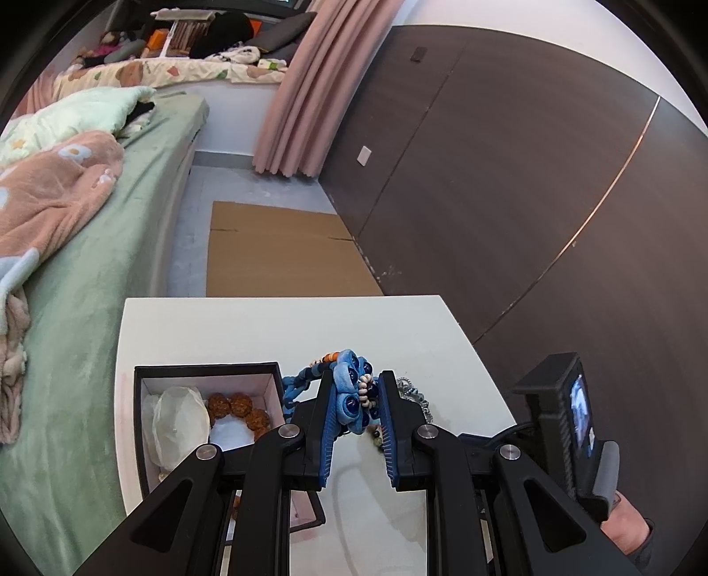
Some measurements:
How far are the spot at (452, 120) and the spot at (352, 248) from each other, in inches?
28.5 in
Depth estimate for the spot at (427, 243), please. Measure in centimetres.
90.1 cm
